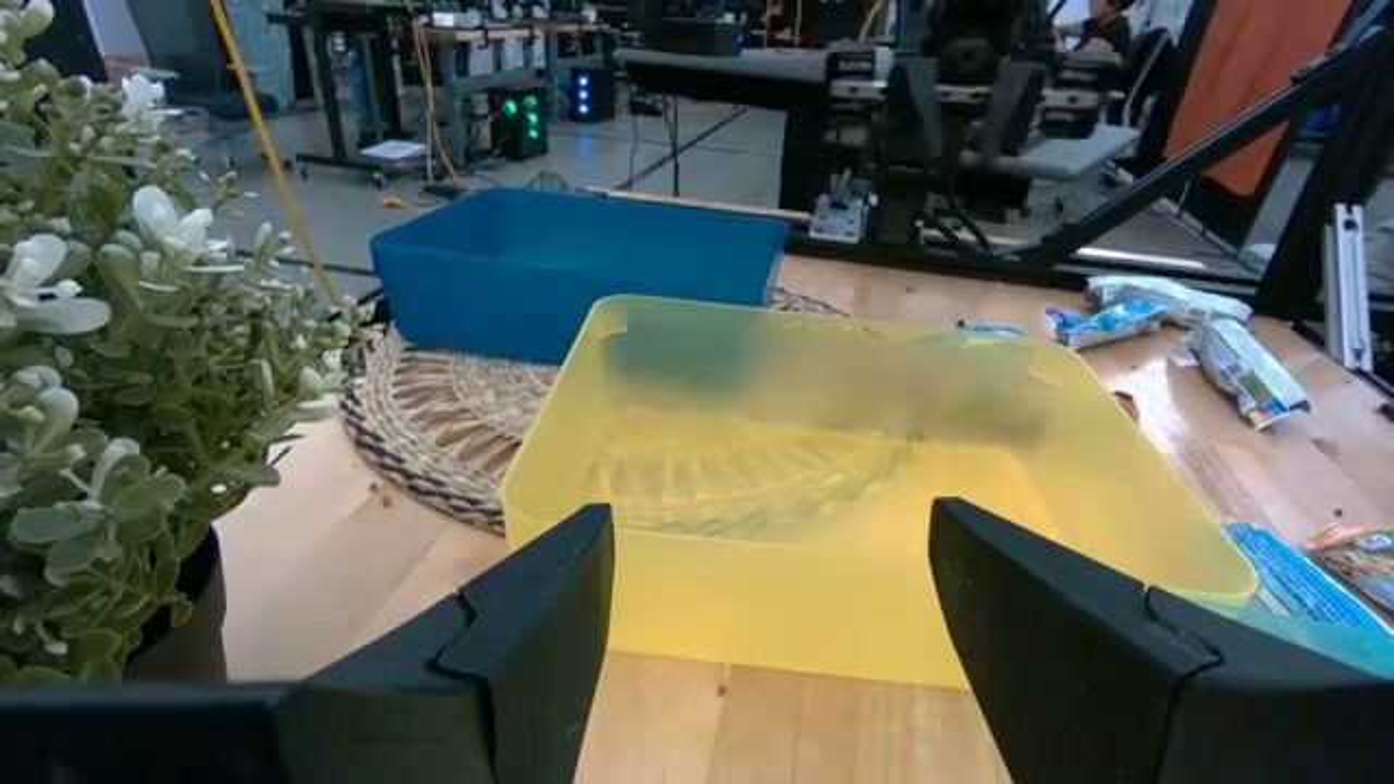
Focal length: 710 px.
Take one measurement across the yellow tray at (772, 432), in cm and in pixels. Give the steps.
Real size ≈ 25.7 cm
Edges: (515, 463), (1225, 536)
Size in the image = √((1225 - 515)² + (536 - 463)²) = 714 px
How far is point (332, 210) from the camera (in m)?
3.787
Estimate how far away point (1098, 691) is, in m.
0.067
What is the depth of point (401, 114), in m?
4.549
